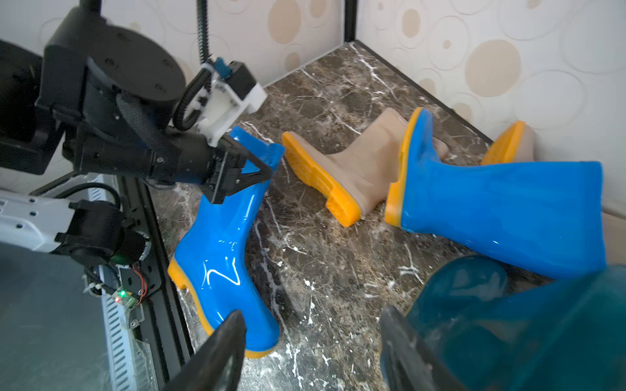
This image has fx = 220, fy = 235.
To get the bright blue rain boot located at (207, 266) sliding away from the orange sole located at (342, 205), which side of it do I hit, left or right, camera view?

Right.

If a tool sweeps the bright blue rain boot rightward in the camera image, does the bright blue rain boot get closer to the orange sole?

Yes.

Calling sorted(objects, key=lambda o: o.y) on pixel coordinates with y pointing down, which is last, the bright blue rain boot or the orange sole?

The bright blue rain boot.

